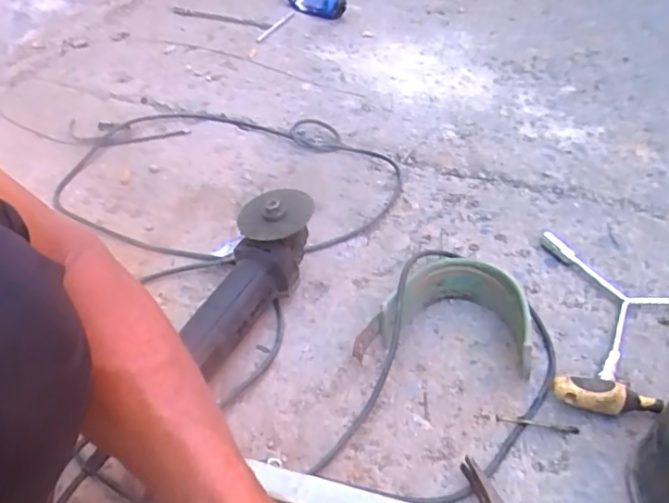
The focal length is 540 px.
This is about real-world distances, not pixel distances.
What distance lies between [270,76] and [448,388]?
811mm

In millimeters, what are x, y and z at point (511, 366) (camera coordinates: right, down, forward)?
(193, 125, 587)

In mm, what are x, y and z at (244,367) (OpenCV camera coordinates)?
(-100, 127, 594)

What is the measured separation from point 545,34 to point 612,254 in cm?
74.9

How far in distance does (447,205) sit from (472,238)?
0.08 m

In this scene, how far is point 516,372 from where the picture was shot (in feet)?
1.91

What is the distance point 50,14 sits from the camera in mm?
1344

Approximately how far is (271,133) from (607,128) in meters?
0.59

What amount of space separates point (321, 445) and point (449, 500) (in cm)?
12.9

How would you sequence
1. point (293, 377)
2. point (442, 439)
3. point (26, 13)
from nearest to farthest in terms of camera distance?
point (442, 439)
point (293, 377)
point (26, 13)

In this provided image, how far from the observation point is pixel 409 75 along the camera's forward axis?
1.13m

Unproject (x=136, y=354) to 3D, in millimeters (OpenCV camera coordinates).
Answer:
(-119, 62, 324)

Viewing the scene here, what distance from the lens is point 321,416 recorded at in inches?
21.61

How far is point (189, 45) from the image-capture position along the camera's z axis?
4.233 ft

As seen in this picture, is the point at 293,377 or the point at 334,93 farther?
the point at 334,93

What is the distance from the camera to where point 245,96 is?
1.08 meters

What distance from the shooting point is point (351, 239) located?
0.74 metres

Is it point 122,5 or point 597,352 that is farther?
point 122,5

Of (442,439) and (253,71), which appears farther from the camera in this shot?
(253,71)

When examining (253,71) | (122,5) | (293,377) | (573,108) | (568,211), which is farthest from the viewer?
(122,5)

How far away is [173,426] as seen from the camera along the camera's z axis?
1.002 ft

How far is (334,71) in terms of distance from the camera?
3.753 ft

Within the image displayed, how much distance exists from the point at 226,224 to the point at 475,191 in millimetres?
381
